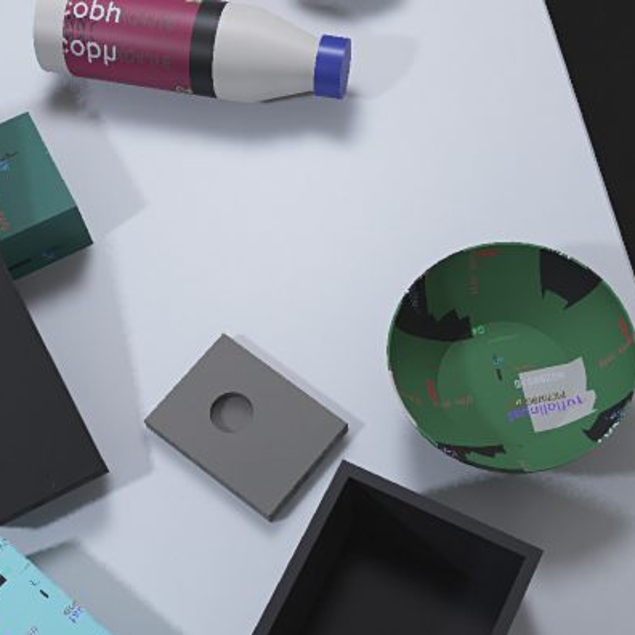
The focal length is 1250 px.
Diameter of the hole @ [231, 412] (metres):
0.020 m
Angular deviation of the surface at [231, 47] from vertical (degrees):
59 degrees
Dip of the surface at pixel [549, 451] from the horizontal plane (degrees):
50 degrees
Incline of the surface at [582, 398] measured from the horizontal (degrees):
45 degrees
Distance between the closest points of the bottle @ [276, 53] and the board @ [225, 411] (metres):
0.124 m
